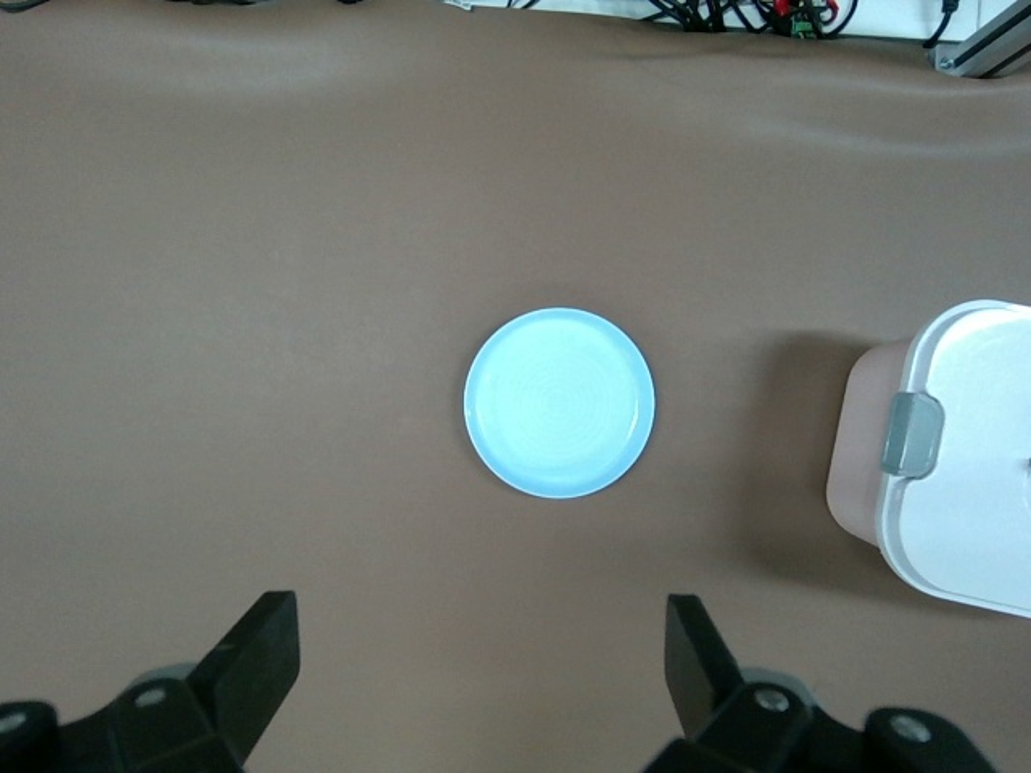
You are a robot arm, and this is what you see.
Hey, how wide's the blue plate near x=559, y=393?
roughly 18.7 centimeters
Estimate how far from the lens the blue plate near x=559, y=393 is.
roughly 62.3 centimeters
